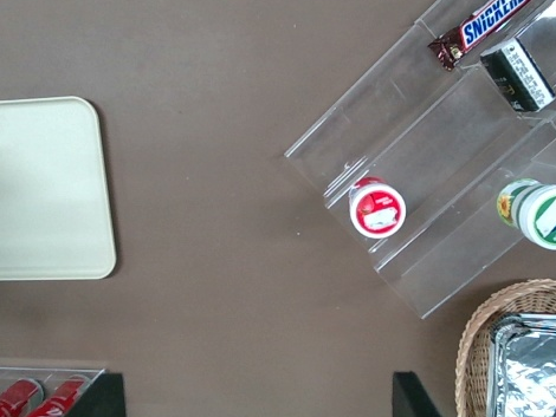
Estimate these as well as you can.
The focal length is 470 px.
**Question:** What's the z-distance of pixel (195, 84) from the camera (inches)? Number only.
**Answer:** 23.2

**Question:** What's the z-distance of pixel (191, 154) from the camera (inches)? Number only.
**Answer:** 24.0

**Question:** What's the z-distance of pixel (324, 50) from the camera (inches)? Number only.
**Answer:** 22.2

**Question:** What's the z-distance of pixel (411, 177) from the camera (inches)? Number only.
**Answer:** 23.1

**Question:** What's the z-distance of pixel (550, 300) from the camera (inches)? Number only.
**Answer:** 23.3

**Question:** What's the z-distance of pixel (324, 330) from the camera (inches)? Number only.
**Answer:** 25.2

